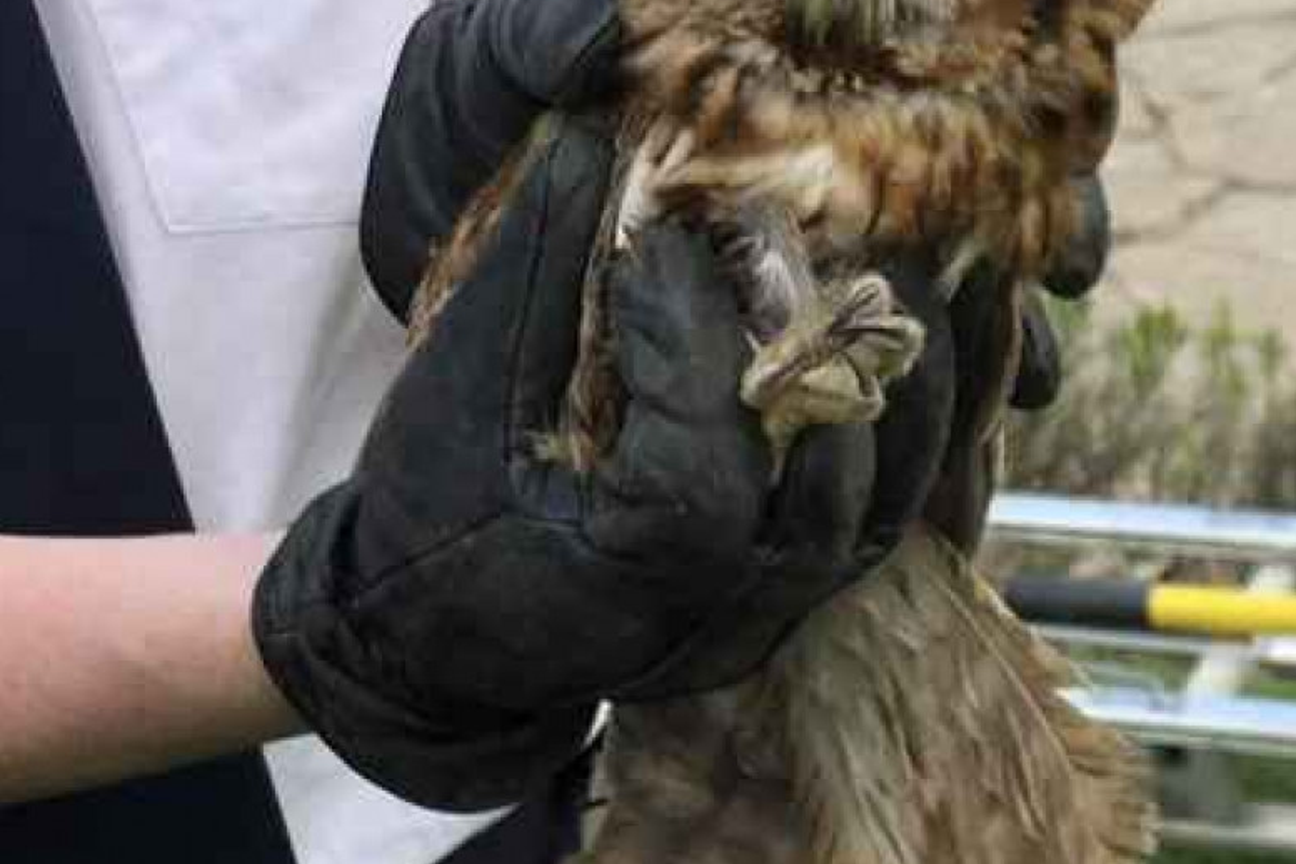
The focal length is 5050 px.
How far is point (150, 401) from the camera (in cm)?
129.8
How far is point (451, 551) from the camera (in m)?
1.190
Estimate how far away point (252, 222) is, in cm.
131.3
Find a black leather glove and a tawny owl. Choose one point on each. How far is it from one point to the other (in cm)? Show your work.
Black leather glove: at (554, 554), depth ≈ 117.5 cm
Tawny owl: at (828, 127), depth ≈ 119.8 cm
Gap across the image ≈ 11.9 cm
Depth gap = 119.8 - 117.5 = 2.3 cm
Total distance = sqrt(gap across the image^2 + depth gap^2) = sqrt(11.9^2 + 2.3^2) = 12.1 cm
